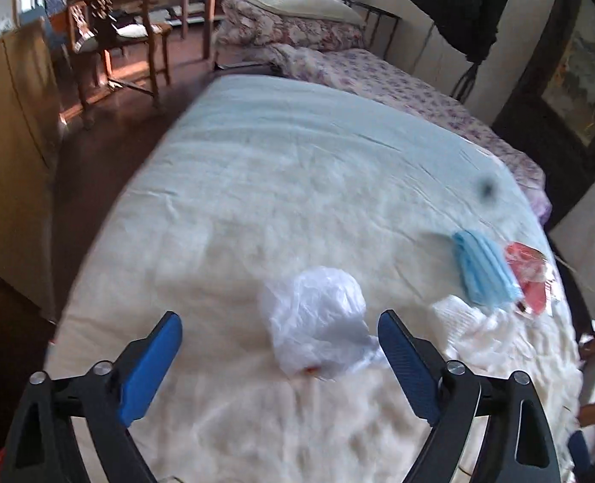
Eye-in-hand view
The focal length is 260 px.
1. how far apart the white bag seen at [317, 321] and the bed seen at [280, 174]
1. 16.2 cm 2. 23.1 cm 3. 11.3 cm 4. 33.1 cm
3
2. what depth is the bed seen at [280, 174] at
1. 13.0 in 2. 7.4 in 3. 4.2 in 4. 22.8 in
2
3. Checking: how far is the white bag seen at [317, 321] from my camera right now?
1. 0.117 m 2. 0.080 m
1
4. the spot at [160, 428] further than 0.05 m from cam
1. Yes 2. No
1
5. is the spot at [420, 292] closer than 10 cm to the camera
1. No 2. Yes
1
